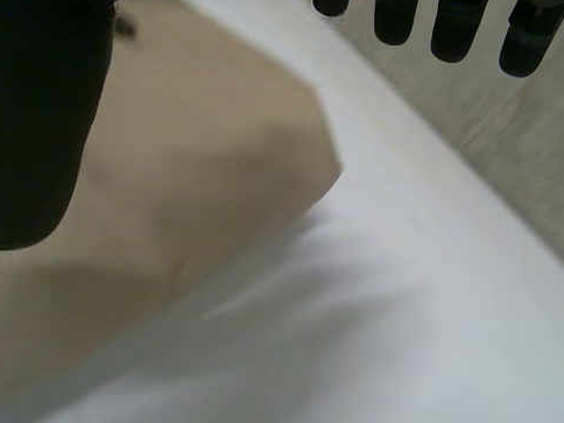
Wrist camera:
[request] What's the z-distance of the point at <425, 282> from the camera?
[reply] about 31.7 cm
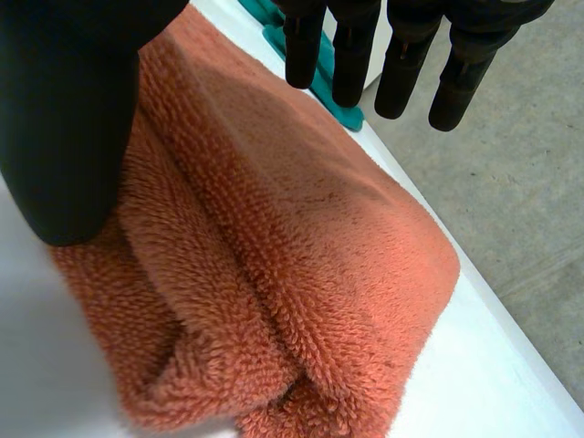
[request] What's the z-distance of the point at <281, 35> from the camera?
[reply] about 56.4 cm
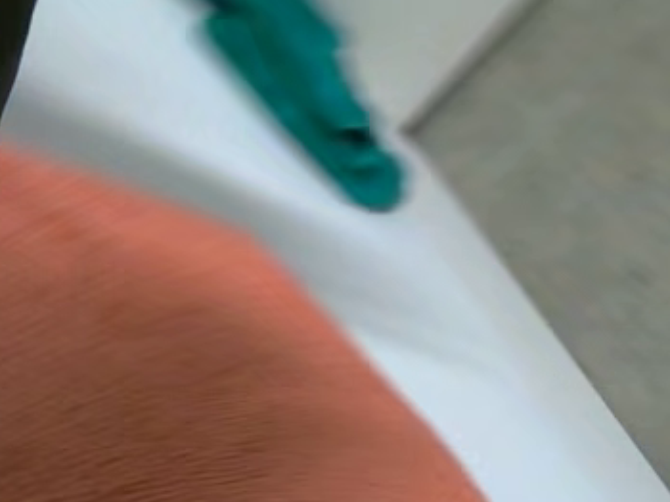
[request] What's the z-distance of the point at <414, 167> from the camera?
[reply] about 85.5 cm
